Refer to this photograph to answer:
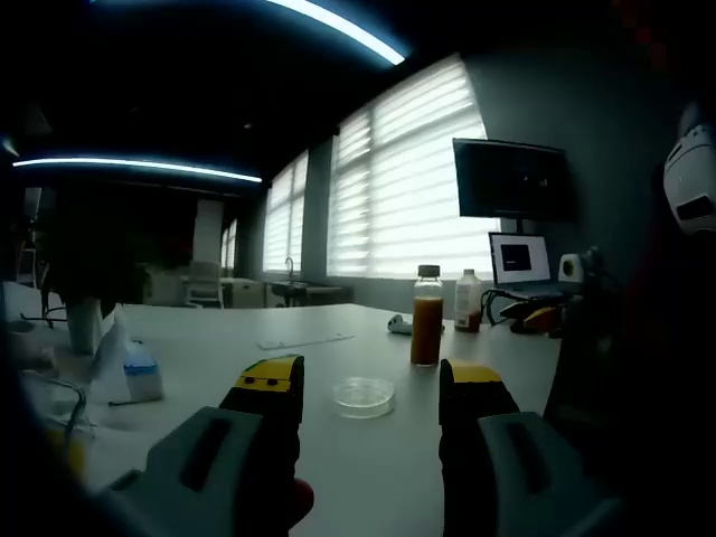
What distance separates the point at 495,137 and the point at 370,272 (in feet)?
4.798

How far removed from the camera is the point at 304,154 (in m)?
3.236

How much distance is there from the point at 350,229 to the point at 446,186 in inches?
42.60

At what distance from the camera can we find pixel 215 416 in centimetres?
5.5

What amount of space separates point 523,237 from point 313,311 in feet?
3.623

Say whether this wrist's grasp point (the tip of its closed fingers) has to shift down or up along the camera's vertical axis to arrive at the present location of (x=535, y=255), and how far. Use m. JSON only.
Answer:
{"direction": "up", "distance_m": 0.074}

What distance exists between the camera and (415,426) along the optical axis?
0.265 m

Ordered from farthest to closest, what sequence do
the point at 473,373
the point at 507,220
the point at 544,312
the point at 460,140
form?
the point at 507,220 > the point at 460,140 > the point at 544,312 > the point at 473,373

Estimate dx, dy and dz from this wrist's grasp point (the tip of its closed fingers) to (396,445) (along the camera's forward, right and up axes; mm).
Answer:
(101, 42, -179)

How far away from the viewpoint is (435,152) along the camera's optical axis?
1.597 meters

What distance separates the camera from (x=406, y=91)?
1.803 metres

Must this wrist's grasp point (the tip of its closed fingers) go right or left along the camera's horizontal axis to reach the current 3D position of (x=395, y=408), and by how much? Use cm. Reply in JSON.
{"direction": "right", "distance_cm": 5.0}

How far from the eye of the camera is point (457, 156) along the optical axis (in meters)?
0.920

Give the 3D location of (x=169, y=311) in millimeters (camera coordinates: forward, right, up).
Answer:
(828, -936, -245)

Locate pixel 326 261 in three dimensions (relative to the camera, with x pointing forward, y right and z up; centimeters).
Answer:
(259.1, -42.8, -0.8)

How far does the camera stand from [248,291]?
2.845 meters

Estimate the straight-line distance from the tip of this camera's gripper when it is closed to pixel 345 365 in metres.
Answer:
0.415

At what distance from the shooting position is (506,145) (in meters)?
0.874

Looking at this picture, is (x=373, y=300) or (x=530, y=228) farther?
(x=373, y=300)

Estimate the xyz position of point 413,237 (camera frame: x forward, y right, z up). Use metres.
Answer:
(1.735, 0.358, 0.169)

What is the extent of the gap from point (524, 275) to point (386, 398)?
2.971 ft

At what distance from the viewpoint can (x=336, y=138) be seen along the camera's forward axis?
2637mm

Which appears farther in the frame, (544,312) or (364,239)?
(364,239)

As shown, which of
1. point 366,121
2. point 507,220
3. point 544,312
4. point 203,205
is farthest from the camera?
point 203,205

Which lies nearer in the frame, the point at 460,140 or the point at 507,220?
the point at 460,140

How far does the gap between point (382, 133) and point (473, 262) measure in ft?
4.886

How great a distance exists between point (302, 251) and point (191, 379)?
9.084 ft
